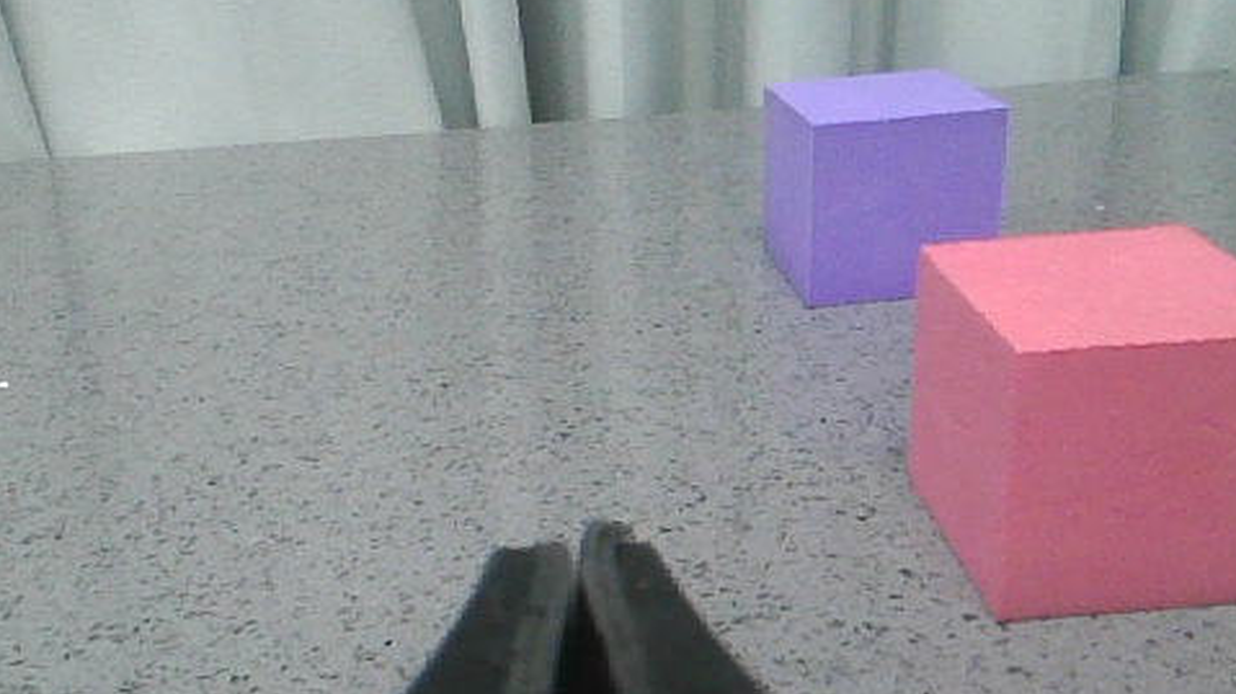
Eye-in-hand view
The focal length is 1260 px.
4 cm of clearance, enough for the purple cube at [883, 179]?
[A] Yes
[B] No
[B]
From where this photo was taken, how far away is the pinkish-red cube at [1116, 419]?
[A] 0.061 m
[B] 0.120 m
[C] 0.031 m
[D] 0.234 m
[D]
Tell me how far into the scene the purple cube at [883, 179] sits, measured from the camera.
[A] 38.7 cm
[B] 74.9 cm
[A]
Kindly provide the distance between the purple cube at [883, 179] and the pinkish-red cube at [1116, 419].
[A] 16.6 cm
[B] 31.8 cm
[A]
